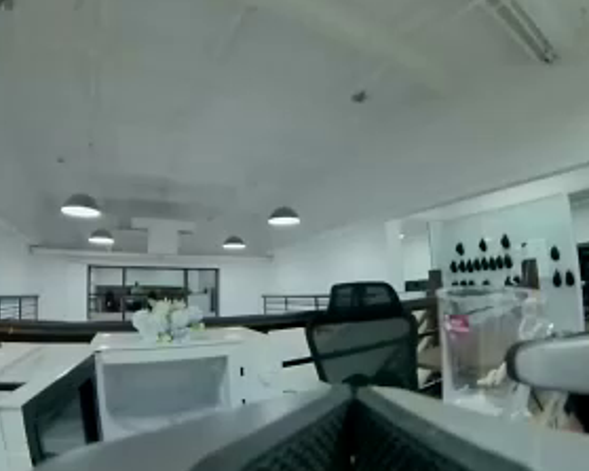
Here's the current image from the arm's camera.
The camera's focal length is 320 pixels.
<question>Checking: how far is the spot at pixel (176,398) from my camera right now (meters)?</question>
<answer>0.86 metres</answer>
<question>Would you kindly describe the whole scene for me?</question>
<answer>This is a bright indoor space with white walls, a high pale ceiling and several dome-shaped hanging lamps. A dark office chair stands near a railing, with pale flowers on a white piece of furniture to the left. On the right there is a clear container or bag-like object, and behind it a pale panel with rows of dark objects.</answer>
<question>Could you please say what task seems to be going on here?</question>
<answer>No clear task is visible.</answer>
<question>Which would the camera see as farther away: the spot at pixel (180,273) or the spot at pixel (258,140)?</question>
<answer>The spot at pixel (180,273)</answer>
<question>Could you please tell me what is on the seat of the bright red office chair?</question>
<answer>The office chair is dark, not red.</answer>
